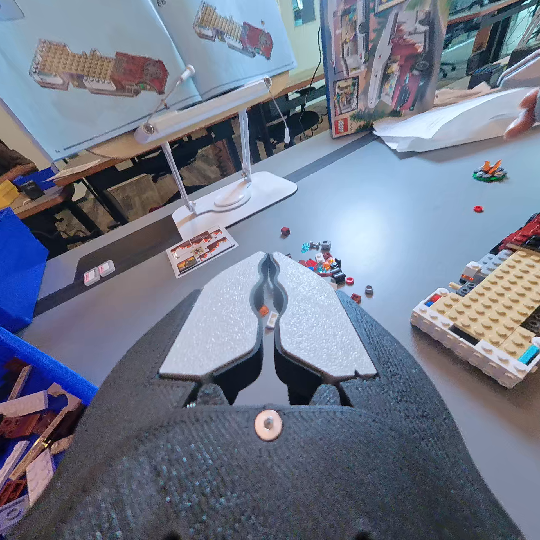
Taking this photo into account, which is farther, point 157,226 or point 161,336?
point 157,226

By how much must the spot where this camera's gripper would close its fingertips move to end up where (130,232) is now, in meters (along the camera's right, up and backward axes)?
(-0.284, 0.068, -0.318)

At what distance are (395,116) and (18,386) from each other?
78.0cm

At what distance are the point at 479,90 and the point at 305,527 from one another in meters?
0.803

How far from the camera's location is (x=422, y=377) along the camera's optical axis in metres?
0.064

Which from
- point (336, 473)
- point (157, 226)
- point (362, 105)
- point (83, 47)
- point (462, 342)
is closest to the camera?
point (336, 473)

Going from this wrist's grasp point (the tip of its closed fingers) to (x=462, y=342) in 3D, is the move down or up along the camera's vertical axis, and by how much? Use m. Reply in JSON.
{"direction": "down", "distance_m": 0.057}

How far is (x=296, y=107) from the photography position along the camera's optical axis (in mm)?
1999

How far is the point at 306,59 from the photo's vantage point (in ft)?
13.940

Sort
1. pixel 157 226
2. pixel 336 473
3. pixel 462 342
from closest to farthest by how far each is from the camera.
pixel 336 473 < pixel 462 342 < pixel 157 226

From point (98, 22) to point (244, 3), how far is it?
0.192 meters

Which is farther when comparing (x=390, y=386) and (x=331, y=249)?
(x=331, y=249)

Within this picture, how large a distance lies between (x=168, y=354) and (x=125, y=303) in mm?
280

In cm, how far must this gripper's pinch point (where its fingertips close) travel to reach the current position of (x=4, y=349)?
31.7

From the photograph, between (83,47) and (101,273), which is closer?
(83,47)

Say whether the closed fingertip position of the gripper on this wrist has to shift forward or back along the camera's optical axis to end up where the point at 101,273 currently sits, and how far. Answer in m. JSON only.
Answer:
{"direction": "forward", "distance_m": 0.218}

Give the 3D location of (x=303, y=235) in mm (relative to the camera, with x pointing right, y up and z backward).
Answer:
(46, 47, -309)

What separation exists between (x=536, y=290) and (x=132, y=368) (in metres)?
0.244

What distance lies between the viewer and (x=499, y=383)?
0.139 meters

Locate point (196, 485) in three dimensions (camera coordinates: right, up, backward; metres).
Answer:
(-0.013, -0.039, -0.041)

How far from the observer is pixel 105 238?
473mm

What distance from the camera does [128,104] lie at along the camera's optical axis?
0.844 ft

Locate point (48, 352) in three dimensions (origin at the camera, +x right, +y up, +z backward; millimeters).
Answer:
(-262, -98, -269)

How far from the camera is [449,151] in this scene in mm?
372

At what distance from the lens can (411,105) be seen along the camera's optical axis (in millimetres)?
507

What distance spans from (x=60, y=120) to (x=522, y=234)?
0.442m

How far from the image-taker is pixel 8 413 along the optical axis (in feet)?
0.688
